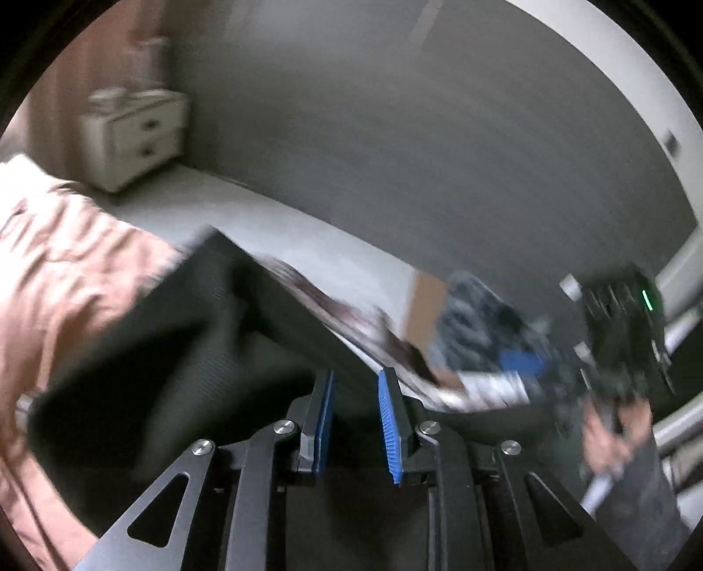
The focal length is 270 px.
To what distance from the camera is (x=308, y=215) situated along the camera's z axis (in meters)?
1.115

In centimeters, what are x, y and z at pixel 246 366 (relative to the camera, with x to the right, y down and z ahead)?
(-6.5, 3.7, 14.8)

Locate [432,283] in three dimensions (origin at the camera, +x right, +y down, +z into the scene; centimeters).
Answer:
(33.3, -8.7, 111.1)

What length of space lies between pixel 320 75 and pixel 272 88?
19.3cm

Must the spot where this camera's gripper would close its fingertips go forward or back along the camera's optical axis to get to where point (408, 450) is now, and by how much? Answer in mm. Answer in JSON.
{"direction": "back", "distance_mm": 59}

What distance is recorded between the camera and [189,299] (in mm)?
176

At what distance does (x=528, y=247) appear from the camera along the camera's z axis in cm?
88.6

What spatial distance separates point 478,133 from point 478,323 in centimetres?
72.4

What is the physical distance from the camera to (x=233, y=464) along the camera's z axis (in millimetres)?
64

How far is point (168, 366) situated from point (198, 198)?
1.091 m

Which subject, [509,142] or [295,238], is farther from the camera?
[295,238]

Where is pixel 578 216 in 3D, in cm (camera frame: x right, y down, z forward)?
(84.3, -32.6, 70.9)

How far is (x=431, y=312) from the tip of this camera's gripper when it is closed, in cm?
91.4

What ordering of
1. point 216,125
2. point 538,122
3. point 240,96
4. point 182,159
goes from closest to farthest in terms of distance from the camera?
point 538,122 → point 240,96 → point 216,125 → point 182,159

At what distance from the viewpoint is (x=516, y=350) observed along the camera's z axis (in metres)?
0.993

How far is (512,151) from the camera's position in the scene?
666mm

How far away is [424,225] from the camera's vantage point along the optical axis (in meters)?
0.993

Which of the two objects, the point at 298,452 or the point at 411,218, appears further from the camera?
the point at 411,218

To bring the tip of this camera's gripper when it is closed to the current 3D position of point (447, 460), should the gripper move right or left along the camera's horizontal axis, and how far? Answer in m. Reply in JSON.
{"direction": "right", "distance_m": 0.026}

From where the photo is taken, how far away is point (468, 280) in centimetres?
108.3

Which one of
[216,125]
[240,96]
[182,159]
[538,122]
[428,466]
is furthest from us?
[182,159]

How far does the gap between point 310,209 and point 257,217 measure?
0.231m

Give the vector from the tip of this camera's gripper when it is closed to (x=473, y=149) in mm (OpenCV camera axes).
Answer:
(392, -540, 583)

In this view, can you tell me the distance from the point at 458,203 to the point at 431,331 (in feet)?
1.576

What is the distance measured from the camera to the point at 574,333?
1066 millimetres

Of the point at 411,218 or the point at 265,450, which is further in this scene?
the point at 411,218

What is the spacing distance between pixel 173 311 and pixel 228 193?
3.547 feet
